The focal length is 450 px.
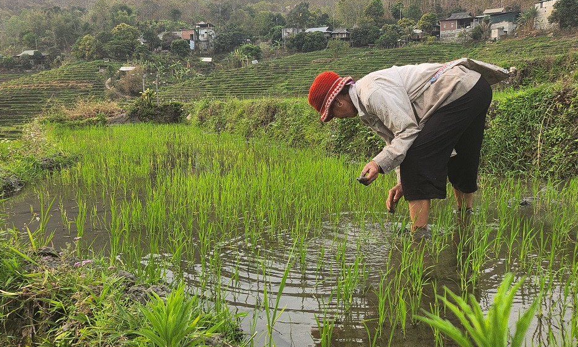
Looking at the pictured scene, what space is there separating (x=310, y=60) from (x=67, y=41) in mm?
34659

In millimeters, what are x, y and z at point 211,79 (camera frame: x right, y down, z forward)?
(-6209, -7554, 35616)

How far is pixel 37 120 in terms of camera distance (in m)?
14.0

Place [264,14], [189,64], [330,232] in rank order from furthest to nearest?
[264,14] → [189,64] → [330,232]

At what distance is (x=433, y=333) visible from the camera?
162cm

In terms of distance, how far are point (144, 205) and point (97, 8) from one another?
236ft

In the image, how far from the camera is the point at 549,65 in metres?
12.3

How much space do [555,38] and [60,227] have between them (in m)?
37.9

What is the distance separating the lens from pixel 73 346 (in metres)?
1.40

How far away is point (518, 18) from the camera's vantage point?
42020 millimetres

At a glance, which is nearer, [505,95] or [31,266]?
[31,266]

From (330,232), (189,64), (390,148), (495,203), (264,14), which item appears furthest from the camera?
(264,14)

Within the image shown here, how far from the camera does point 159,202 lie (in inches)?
121

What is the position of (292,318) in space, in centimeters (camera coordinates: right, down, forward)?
(2, 57, 177)

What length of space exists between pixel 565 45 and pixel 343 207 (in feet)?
102

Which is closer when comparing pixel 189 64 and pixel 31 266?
pixel 31 266

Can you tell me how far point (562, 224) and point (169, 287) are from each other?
2.19 metres

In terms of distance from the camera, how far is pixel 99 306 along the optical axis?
59.6 inches

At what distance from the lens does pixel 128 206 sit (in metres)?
3.17

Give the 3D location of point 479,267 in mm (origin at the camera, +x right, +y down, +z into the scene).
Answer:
(876, 433, 2036)

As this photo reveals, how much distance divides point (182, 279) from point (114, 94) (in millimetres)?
32921

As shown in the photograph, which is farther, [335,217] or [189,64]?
[189,64]

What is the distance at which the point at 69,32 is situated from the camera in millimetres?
55986
